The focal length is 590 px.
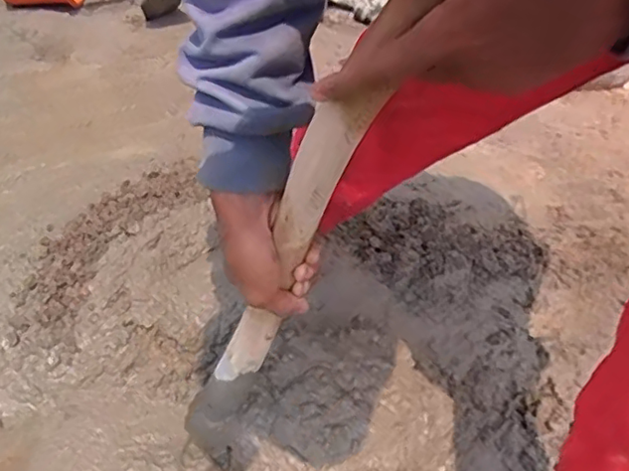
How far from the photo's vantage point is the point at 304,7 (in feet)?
1.254

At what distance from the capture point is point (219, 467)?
2.570 ft

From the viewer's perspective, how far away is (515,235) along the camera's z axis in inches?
45.30

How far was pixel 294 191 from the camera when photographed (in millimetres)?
404

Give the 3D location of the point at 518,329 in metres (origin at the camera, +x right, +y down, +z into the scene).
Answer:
(0.311, 0.143, 1.016)

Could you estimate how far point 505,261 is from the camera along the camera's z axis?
1.087 meters

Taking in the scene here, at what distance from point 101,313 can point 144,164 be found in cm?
40.5

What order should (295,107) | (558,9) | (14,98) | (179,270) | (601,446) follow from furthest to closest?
(14,98) > (179,270) > (601,446) > (295,107) > (558,9)

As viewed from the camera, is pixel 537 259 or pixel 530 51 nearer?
pixel 530 51

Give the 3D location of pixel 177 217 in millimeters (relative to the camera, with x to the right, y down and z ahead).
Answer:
(-247, -33, 1025)

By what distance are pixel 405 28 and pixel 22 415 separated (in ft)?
2.631

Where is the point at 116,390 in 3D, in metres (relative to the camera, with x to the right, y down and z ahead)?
(-0.299, 0.231, 0.871)

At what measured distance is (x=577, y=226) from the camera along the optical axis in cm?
137.5

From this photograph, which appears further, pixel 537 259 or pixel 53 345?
pixel 537 259

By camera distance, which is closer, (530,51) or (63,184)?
(530,51)

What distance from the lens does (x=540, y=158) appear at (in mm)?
1570

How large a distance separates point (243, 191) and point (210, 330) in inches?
20.68

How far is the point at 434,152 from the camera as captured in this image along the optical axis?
2.178 ft

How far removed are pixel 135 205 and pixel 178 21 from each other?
840 mm

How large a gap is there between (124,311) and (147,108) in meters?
0.650

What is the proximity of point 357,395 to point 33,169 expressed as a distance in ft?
2.739

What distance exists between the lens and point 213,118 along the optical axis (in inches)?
15.98

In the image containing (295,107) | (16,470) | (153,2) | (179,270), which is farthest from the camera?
(153,2)
